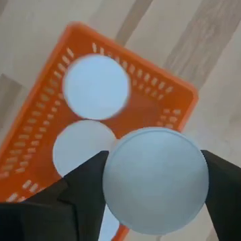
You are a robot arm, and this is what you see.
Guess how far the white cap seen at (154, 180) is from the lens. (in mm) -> 90 millimetres.
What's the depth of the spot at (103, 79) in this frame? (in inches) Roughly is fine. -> 6 inches.
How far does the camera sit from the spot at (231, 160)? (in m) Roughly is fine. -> 0.22 metres.
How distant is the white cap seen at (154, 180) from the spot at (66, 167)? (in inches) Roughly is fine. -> 3 inches.
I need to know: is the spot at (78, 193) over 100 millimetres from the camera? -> No.
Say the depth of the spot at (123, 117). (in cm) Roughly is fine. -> 22 centimetres.
